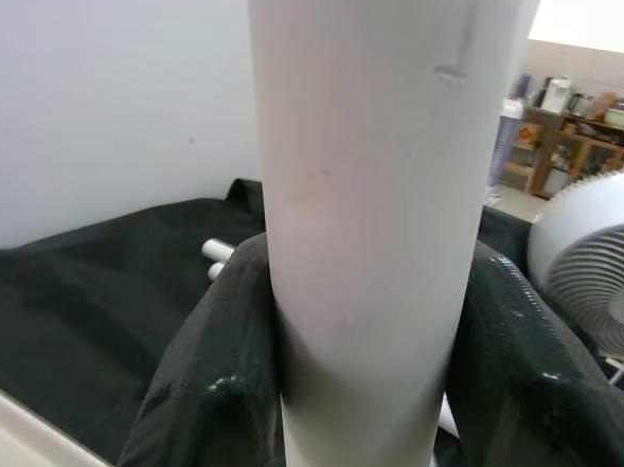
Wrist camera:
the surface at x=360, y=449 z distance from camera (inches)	3
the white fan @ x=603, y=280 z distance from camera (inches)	24
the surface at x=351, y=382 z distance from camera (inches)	3
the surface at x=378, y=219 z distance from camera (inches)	2
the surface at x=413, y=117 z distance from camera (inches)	2
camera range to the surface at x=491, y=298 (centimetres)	6
